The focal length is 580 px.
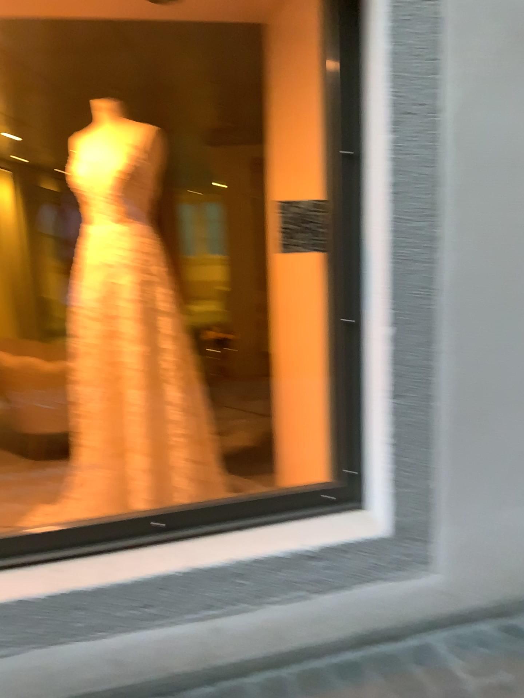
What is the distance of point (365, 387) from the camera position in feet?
5.45

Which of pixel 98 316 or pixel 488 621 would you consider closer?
pixel 488 621

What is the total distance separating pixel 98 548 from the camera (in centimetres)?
163

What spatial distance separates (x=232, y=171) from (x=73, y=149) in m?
2.57

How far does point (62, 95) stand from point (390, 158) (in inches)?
140

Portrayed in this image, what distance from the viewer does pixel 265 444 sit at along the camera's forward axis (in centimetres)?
358

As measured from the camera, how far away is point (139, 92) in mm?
3926

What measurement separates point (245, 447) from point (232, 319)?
1.49 metres

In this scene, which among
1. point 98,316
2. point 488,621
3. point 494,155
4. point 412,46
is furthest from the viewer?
point 98,316

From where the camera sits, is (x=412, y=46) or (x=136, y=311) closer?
(x=412, y=46)

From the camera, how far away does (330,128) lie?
165cm

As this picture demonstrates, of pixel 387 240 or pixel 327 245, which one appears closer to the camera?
pixel 387 240

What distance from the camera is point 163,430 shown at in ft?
7.70

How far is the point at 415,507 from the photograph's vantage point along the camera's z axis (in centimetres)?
175

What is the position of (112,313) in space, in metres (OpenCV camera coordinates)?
(-0.57, -0.11, 2.23)

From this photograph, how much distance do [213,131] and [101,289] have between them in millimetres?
2666

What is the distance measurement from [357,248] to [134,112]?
121 inches

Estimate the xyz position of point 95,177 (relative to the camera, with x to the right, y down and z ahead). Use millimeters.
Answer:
(-618, -614, 2178)

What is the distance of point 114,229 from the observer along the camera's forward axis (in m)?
2.19

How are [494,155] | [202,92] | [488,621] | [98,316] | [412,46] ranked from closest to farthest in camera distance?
[412,46]
[494,155]
[488,621]
[98,316]
[202,92]

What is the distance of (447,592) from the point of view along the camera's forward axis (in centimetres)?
182

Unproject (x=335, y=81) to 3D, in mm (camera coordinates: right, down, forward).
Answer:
(208, -724, 1625)

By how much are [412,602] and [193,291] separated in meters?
3.29
